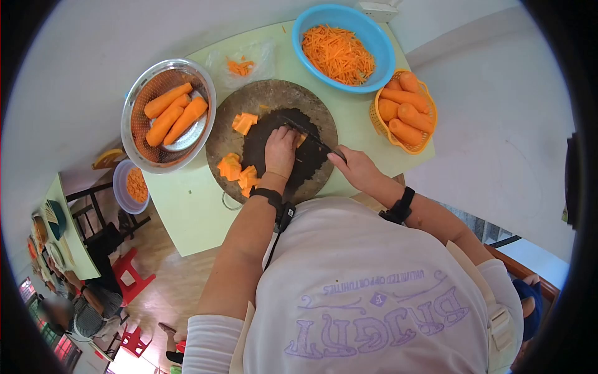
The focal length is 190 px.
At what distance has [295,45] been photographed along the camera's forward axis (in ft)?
1.229

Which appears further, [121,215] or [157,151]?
[121,215]

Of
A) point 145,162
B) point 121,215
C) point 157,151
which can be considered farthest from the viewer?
point 121,215

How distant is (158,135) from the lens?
0.423 metres

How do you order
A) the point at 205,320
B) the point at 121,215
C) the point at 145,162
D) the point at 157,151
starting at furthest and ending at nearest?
the point at 121,215, the point at 157,151, the point at 145,162, the point at 205,320

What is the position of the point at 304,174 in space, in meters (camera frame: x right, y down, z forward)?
(0.042, -0.018, 0.495)

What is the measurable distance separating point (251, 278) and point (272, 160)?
0.267m

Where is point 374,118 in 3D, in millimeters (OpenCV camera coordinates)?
(248, -180, 490)

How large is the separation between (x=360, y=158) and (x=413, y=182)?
2.912ft

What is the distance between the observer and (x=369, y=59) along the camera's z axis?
0.451 m

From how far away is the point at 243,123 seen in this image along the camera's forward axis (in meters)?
0.446

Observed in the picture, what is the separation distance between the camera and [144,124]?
1.411 feet

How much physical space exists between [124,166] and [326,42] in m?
1.139

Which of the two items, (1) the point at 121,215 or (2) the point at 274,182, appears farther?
(1) the point at 121,215

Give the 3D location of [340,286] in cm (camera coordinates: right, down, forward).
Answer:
(5.1, 10.2, 16.1)

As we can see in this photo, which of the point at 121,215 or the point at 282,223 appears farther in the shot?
the point at 121,215

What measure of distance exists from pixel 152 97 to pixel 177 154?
20.1 centimetres

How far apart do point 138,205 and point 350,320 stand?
120.6cm

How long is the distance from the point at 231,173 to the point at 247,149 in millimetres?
76

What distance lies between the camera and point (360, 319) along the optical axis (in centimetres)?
13.6

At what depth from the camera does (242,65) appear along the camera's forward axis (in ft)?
1.480

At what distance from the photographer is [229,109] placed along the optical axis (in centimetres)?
44.6

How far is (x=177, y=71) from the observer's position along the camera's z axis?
38.7cm
